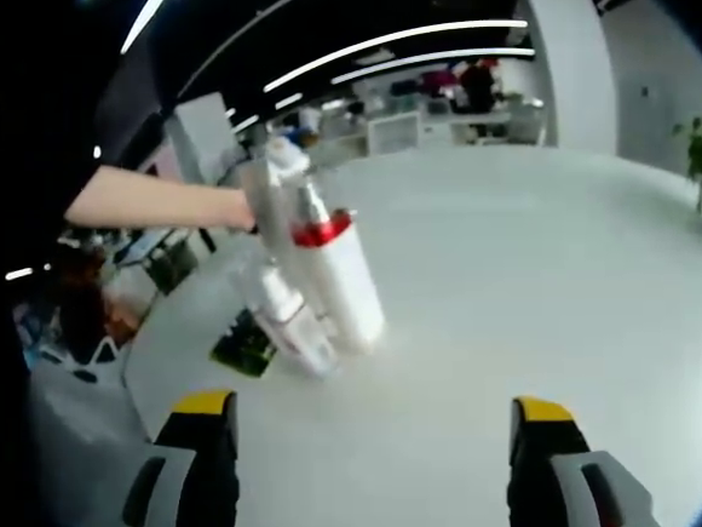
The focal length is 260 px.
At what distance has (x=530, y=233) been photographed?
0.979 feet

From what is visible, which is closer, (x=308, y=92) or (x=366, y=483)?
(x=366, y=483)

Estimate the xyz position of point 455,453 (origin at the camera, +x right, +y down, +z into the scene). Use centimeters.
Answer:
(6.9, 12.8, 12.8)

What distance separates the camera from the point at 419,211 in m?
0.45

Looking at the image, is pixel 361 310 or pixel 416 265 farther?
pixel 416 265

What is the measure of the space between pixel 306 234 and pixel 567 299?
0.841 feet

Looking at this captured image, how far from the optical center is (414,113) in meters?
1.56

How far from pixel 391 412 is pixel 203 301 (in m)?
0.41

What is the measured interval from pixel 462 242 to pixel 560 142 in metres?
2.59

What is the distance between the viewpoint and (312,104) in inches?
163.46

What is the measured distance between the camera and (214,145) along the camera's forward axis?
352.5 centimetres

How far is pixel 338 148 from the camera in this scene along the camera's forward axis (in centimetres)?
244.5

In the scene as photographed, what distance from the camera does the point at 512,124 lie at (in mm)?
1589

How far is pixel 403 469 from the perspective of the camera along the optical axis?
130 millimetres

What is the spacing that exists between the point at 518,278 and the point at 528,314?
0.185 ft

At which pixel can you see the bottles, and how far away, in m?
[329,280], 0.188 m

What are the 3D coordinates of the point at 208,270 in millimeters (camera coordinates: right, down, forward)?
(-344, 13, 552)

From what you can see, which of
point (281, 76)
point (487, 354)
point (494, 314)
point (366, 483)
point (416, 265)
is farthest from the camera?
point (281, 76)
